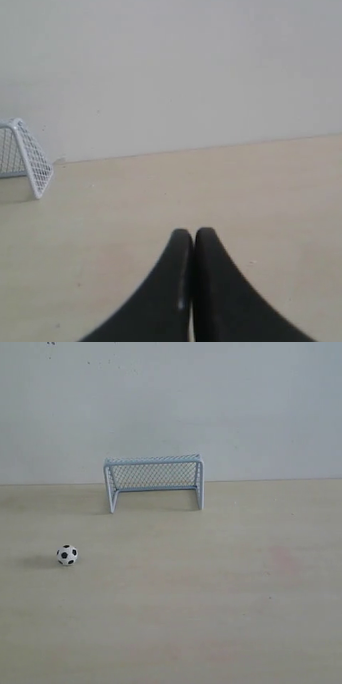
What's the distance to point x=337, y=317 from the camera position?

0.352 m

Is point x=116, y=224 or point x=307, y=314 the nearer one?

Point x=307, y=314

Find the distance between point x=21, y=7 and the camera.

0.581 m

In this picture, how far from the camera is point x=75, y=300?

0.418 m

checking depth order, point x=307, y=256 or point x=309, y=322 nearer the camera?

Point x=309, y=322

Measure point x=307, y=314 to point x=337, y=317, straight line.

0.026 m

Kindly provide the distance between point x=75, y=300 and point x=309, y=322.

0.229 m

